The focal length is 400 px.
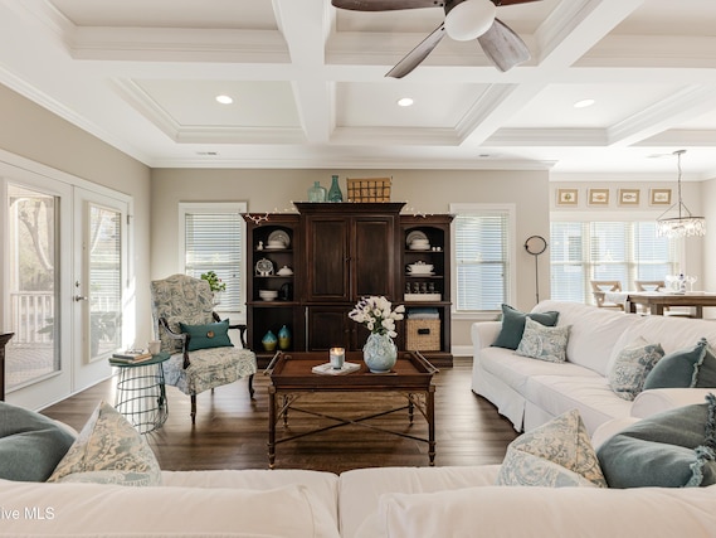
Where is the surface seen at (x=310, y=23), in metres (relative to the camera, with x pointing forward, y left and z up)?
(2.42, 0.29, 1.48)

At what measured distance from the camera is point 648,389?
6.74 ft

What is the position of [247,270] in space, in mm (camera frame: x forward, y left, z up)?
(5176, 1446, -17)

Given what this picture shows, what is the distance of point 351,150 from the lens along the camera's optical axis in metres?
5.16

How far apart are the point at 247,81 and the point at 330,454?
9.94 feet

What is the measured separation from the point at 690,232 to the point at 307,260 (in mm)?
5196

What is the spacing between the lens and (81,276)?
4002mm

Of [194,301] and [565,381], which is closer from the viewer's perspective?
[565,381]

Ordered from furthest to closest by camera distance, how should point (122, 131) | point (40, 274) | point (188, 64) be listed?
point (122, 131) > point (40, 274) > point (188, 64)

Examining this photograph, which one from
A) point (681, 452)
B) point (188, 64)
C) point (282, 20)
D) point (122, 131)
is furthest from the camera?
point (122, 131)

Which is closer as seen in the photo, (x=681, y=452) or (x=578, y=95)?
(x=681, y=452)

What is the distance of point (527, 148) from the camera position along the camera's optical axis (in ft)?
16.6

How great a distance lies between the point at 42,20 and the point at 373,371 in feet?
10.1

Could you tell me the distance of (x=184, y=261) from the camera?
5539 mm

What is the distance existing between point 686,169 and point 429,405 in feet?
22.0

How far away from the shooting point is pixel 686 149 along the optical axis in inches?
212

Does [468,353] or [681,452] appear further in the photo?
[468,353]

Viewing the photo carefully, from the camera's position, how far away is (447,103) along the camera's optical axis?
13.3 ft

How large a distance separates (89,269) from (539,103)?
4.95 m

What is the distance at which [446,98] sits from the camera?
3938 mm

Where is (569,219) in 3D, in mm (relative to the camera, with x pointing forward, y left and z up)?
(6843, -3507, 816)

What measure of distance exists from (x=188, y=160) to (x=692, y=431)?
5.78 metres

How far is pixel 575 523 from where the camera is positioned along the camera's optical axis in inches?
24.1
